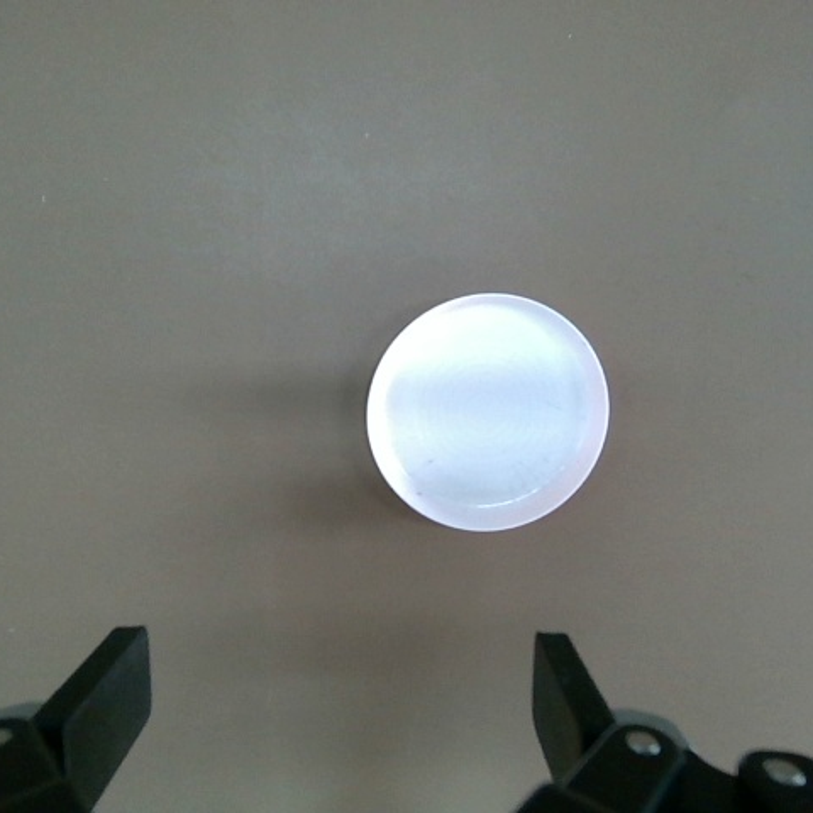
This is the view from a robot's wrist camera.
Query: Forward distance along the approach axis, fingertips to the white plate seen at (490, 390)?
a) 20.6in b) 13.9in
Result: b
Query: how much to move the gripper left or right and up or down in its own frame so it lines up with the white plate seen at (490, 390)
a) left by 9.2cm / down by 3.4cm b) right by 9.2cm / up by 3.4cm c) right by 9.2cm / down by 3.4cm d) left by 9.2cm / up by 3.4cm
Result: b
